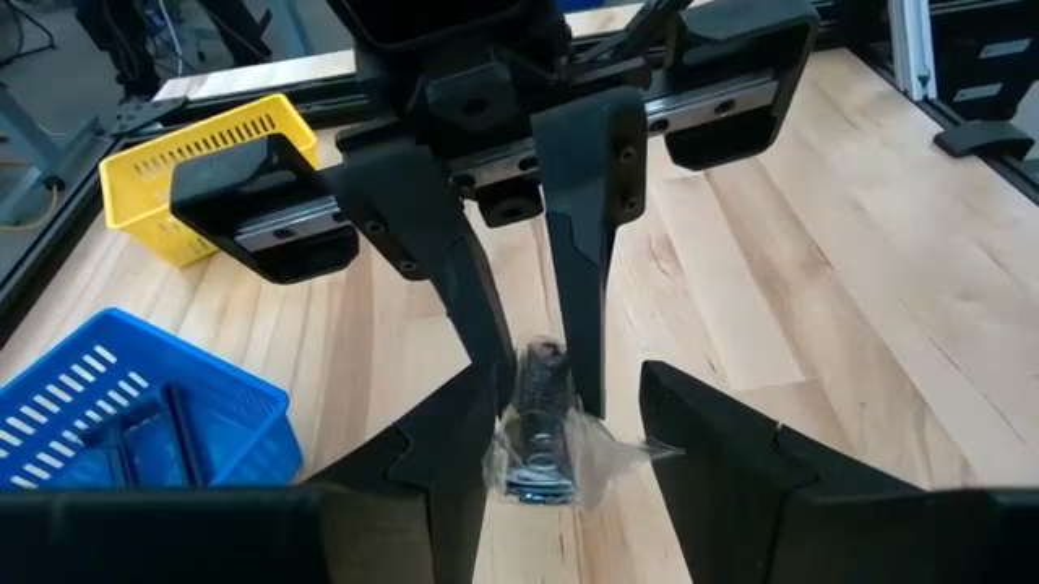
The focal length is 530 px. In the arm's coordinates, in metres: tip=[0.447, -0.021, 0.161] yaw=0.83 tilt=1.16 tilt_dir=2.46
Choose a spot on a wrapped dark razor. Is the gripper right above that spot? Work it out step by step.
Wrapped dark razor: pixel (539, 425)
Spot straight below the gripper: (574, 405)
Offset right in the picture ≈ -0.007 m
Offset up in the picture ≈ -0.007 m
Picture right, in the arm's axes = (cos(yaw), sin(yaw)) = (cos(0.83), sin(0.83)) = (0.675, 0.738)
Picture up, in the arm's axes = (-sin(yaw), cos(yaw)) = (-0.738, 0.675)
Move = offset right · picture right + offset up · picture up = -0.007 · (0.675, 0.738) + (-0.007) · (-0.738, 0.675) = (0.000, -0.010) m
Target = tip + move = (0.447, -0.021) + (0.000, -0.010) = (0.447, -0.031) m
Distance to move = √(0.000² + (-0.010)²) = 0.010 m
Lined up (within 0.02 m)? 0.010 < 0.02, so yes
